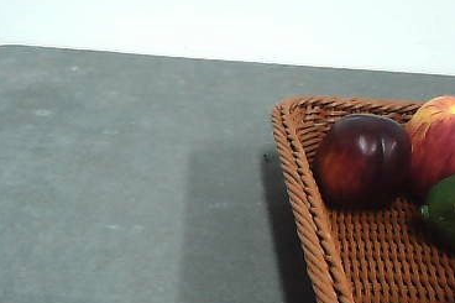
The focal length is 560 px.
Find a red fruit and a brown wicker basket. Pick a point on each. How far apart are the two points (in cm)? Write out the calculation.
Red fruit: at (362, 160), depth ≈ 36.2 cm
Brown wicker basket: at (390, 290), depth ≈ 32.1 cm
Gap across the image ≈ 7.9 cm
Depth gap = 36.2 − 32.1 = 4.1 cm
Distance = √(gap across the image² + depth gap²) = √(7.9² + 4.1²) = 8.9 cm
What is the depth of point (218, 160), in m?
0.47
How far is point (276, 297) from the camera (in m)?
0.32
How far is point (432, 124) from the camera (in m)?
0.38
